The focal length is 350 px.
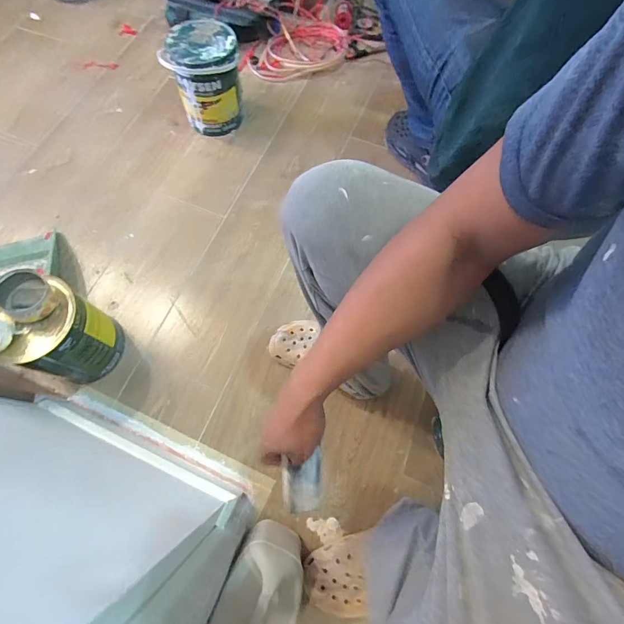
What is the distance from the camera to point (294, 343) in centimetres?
75.0

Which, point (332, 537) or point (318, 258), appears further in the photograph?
point (332, 537)

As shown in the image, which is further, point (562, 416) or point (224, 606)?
point (224, 606)

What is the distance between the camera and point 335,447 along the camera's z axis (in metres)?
0.741

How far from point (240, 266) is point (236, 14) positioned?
81.8 cm

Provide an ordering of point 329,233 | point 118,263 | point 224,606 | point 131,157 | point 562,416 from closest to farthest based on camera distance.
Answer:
point 562,416, point 329,233, point 224,606, point 118,263, point 131,157

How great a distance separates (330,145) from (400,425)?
0.767 meters

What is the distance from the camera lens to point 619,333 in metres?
0.250

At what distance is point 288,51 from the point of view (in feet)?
3.688

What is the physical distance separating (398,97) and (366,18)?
0.367 m

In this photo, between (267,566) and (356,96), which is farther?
(356,96)

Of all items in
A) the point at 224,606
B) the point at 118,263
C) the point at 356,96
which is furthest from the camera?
the point at 356,96

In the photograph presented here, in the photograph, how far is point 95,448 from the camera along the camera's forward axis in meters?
0.584

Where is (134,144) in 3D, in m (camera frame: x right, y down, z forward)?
(-0.515, -0.483, 0.984)

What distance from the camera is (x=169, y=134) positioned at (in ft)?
3.254

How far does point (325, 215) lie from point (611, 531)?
1.137ft

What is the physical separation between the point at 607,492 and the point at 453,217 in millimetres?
234

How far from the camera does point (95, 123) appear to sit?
98.7cm

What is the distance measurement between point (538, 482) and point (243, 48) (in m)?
1.302

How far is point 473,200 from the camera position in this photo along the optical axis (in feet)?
0.943

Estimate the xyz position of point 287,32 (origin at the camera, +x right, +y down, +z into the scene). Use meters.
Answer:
(-0.084, -0.910, 1.149)

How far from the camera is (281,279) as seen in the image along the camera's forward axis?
2.773 feet

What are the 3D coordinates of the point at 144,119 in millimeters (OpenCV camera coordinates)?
(-495, -564, 1004)
